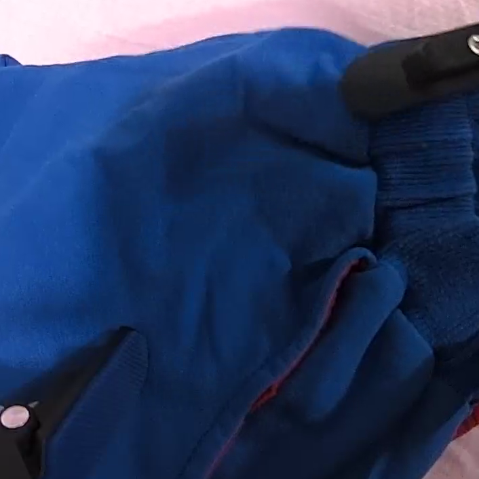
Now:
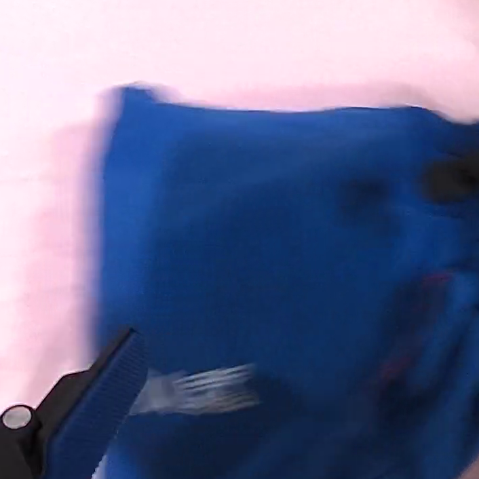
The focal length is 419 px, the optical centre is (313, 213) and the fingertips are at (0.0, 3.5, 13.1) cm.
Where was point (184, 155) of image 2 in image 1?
[22, 124]
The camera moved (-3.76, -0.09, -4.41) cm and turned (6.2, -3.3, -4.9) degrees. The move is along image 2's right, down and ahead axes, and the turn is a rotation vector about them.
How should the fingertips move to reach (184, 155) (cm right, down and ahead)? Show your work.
Same point in image 1: (22, 124)
Lens distortion: too large to triangulate
Estimated depth ≈ 17.5 cm
Right of the camera ≈ -5.6 cm
Down from the camera ≈ -2.5 cm
Offset = (right, down, depth) - fingertips = (-5.6, -2.5, 17.5) - (0.0, 3.5, 13.1) = (-5.6, -6.0, 4.4) cm
Would closing now pinch that exact spot? no
